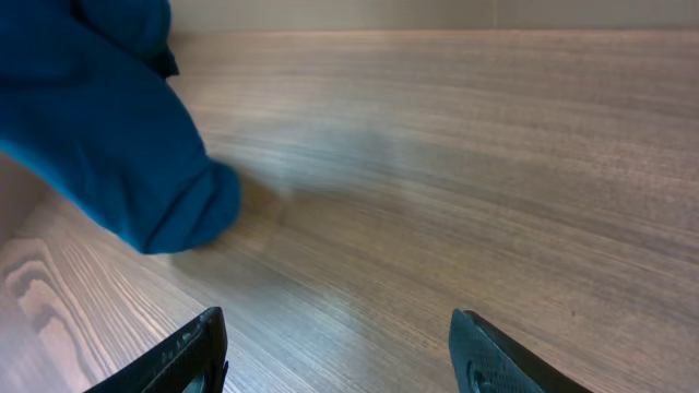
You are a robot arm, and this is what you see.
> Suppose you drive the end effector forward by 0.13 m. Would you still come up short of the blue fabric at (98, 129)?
yes
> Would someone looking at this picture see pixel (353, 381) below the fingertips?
Yes.
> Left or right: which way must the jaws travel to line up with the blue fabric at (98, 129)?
Looks like left.
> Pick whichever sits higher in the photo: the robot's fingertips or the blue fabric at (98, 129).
The blue fabric at (98, 129) is higher in the photo.
